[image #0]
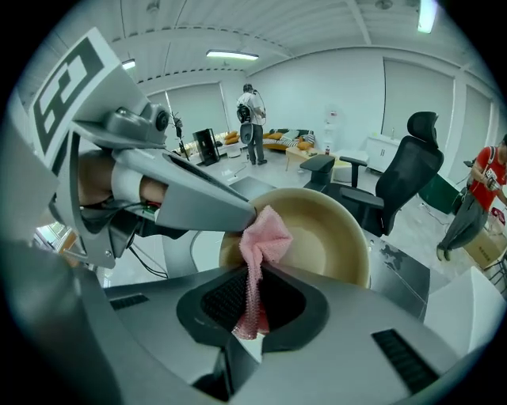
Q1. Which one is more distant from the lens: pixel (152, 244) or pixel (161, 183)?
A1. pixel (152, 244)

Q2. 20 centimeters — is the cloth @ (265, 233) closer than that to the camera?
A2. Yes

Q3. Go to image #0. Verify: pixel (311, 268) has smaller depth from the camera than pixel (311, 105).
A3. Yes

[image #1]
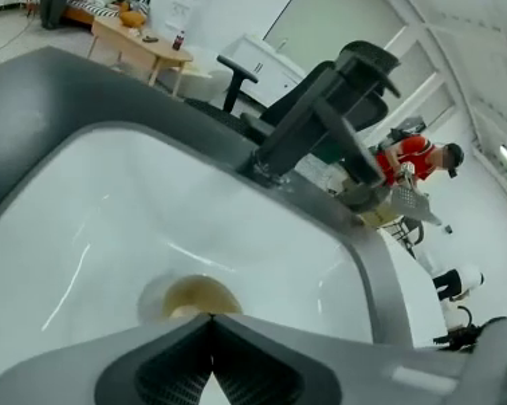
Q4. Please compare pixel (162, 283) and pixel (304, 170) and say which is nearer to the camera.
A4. pixel (162, 283)

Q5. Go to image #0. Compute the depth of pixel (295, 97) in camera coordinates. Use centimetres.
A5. 234.2

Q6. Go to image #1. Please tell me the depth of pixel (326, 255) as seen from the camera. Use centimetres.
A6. 33.3

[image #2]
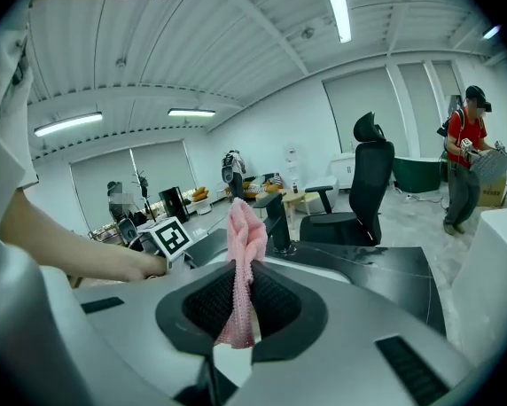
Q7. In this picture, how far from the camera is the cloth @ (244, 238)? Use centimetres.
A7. 11.4

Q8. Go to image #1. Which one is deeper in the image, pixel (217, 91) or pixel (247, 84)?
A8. pixel (247, 84)

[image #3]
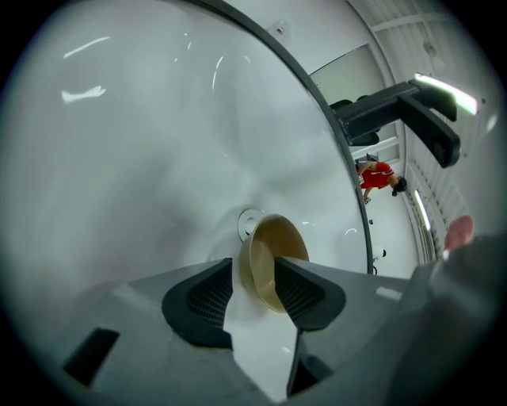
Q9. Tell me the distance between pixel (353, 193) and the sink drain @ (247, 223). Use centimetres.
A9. 21.1

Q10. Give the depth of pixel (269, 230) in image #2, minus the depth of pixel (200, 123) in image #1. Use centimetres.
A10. 5.4

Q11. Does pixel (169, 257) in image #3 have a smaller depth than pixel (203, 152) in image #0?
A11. Yes

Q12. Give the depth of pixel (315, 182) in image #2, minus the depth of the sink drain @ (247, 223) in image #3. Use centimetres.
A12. 232.8

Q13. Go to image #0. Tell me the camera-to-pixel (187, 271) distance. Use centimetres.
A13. 25.3

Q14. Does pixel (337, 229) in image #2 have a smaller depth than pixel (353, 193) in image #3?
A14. No

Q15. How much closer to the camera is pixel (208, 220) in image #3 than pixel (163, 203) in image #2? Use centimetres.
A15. 310.3

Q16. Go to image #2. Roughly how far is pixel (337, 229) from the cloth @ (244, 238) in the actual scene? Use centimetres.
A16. 71.9

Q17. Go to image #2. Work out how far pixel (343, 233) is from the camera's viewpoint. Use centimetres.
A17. 63.3

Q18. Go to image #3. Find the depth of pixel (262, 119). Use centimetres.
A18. 12.5

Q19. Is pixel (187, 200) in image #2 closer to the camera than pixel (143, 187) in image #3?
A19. No

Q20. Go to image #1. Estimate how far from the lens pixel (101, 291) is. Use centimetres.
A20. 18.7

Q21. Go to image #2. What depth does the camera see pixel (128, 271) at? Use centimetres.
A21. 15.9

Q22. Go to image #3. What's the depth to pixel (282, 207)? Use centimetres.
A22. 21.5

